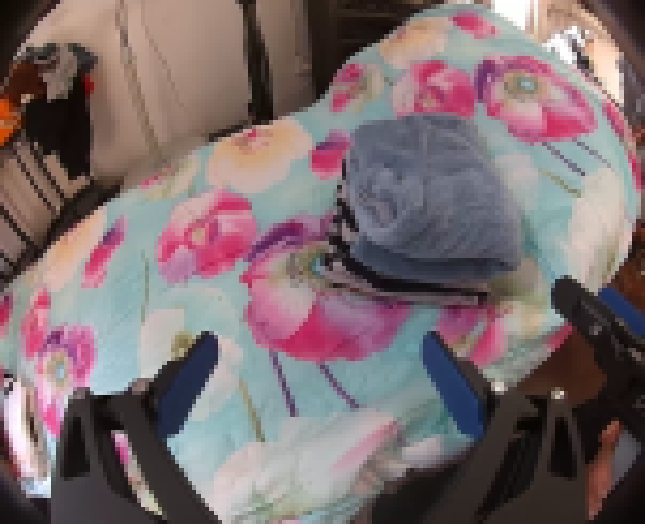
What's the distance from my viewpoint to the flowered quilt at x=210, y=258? 0.363 m.
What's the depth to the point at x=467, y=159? 0.220 m.
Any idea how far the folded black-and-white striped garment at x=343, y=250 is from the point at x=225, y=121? 0.849 m.
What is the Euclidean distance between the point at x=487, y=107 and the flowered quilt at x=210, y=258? 0.526 m.
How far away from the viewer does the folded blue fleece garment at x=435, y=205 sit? 0.177 m.
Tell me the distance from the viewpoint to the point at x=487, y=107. 0.284 m.
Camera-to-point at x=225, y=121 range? 0.791 m.
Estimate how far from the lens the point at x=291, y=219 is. 0.392 m.
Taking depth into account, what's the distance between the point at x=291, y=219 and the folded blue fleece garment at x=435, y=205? 0.256 m.
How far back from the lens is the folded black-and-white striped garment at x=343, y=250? 0.258 m.
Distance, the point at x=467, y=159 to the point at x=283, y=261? 0.277 m.
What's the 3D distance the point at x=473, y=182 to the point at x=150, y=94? 0.952 m.
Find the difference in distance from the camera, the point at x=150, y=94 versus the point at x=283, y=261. 0.190 m.
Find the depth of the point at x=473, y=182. 0.191 m.
